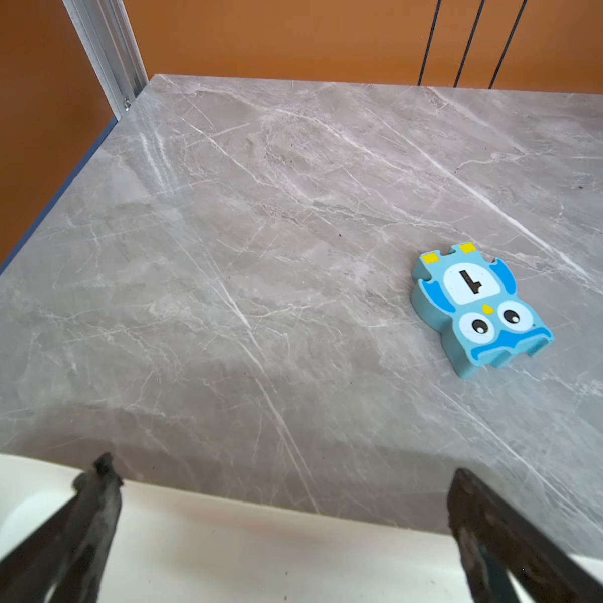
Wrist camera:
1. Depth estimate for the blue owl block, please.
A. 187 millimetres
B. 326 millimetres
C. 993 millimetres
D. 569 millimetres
A
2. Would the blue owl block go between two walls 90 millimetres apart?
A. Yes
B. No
A
